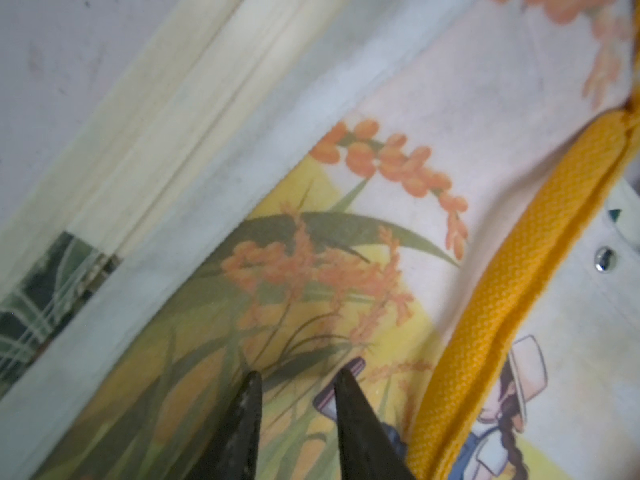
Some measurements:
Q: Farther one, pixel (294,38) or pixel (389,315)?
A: The farther one is pixel (389,315).
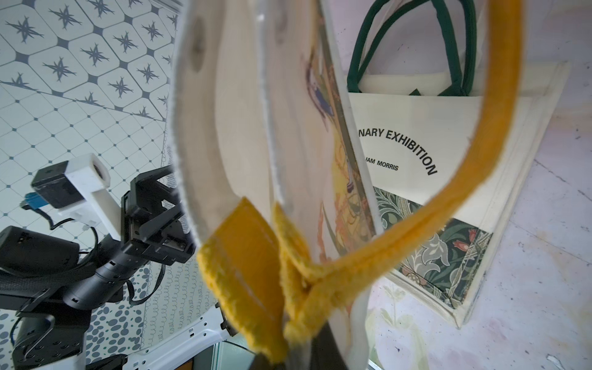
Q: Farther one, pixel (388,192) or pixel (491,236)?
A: The farther one is pixel (388,192).
